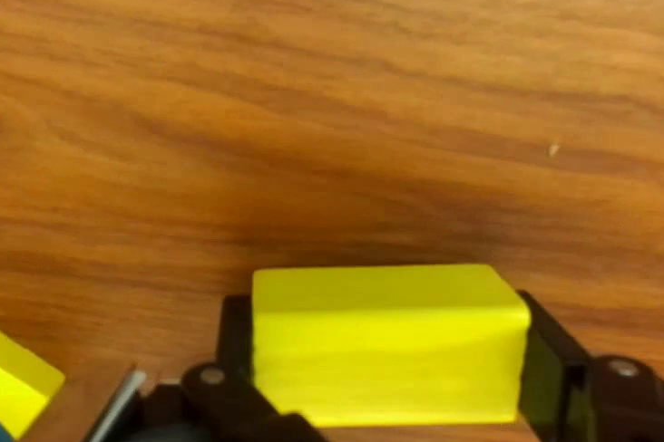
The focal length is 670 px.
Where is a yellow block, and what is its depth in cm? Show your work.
Location: (391, 367)
Edges: (389, 266), (393, 426)
Size in pixels = √((393 − 389)² + (426 − 266)²) = 160 px
Real size ≈ 3.8 cm
Distance = focal length × real size ÷ size in pixels = 670 × 3.8 ÷ 160 = 15.9 cm
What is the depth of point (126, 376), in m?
0.12
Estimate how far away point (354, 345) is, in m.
0.15
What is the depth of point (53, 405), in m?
0.11
